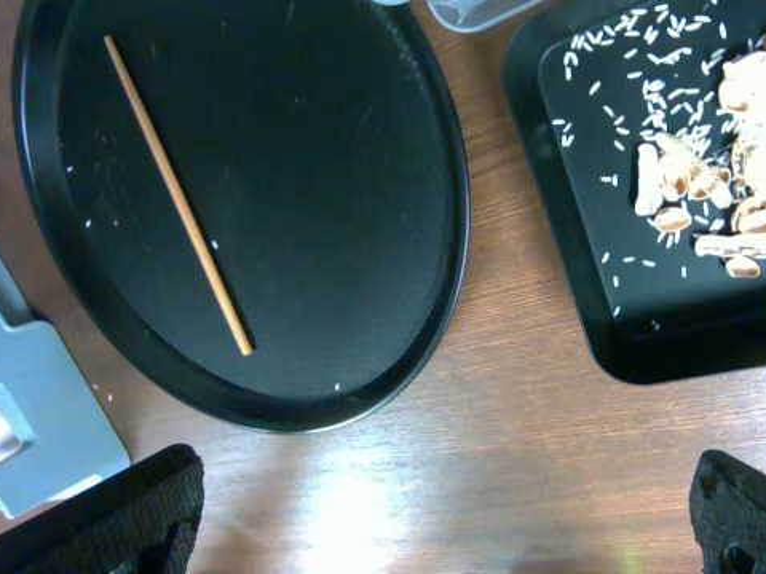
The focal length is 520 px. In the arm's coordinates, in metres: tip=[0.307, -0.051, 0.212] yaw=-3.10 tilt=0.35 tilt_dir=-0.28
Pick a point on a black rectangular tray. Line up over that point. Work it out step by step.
Black rectangular tray: pixel (701, 324)
Where the gripper would land: (568, 241)
Gap right in the image ≈ 0.073 m
Gap up in the image ≈ -0.045 m
Image right, in the arm's axes = (cos(yaw), sin(yaw)) = (cos(-3.10), sin(-3.10)) = (-0.999, -0.042)
Image up, in the arm's axes = (-sin(yaw), cos(yaw)) = (0.042, -0.999)
Move = gap right × image right + gap up × image up = 0.073 × (-0.999, -0.042) + (-0.045) × (0.042, -0.999) = (-0.075, 0.042) m
Target = tip + move = (0.307, -0.051) + (-0.075, 0.042) = (0.232, -0.009) m
Distance to move = √((-0.075)² + 0.042²) = 0.086 m
Lined up before the move (within 0.02 m)? 0.086 ≥ 0.02, so no
